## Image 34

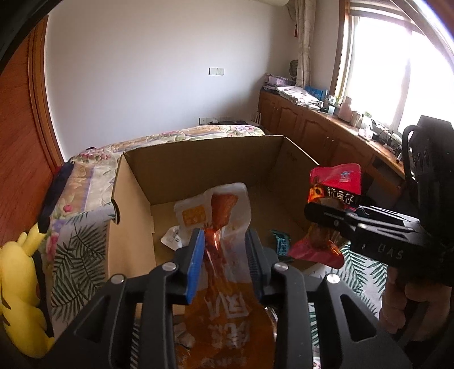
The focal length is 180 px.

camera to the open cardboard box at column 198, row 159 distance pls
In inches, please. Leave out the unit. 11.7
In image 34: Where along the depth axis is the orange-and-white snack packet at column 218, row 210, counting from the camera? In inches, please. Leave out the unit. 5.5
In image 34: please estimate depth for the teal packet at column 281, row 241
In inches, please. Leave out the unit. 10.8
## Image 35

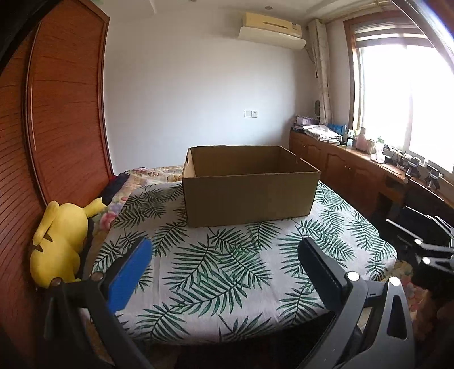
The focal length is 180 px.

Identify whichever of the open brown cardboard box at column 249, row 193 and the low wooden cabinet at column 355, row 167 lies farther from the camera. low wooden cabinet
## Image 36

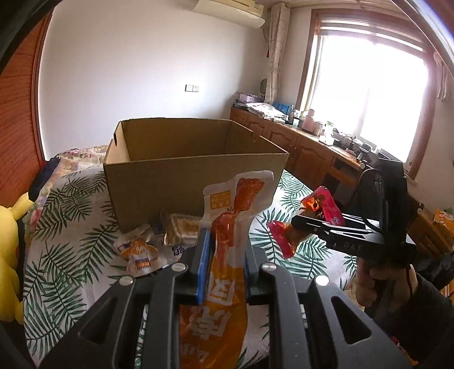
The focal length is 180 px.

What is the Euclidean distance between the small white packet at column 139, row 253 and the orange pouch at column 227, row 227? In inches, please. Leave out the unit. 6.3
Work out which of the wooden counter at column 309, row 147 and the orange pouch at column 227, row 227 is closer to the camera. orange pouch
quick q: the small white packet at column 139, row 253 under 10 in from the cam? yes
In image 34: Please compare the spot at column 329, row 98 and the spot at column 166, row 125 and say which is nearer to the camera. spot at column 329, row 98
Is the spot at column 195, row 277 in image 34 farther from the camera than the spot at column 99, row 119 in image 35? no
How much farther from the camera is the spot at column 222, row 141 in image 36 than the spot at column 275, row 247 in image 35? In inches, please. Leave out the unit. 6.6
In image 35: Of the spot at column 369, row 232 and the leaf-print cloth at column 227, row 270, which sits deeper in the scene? spot at column 369, row 232
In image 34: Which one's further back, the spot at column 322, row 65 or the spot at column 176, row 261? spot at column 322, row 65
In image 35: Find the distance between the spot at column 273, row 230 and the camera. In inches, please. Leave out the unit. 14.5
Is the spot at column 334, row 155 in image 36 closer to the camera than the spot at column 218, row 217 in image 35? no
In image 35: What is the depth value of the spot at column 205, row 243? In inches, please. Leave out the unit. 13.2
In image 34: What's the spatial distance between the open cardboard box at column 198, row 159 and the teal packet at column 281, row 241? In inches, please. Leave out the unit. 7.8
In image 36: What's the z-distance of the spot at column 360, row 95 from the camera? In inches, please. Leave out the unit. 44.7
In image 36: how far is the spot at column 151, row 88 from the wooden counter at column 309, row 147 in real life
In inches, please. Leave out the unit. 68.4
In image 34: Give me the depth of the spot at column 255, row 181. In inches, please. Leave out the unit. 14.9
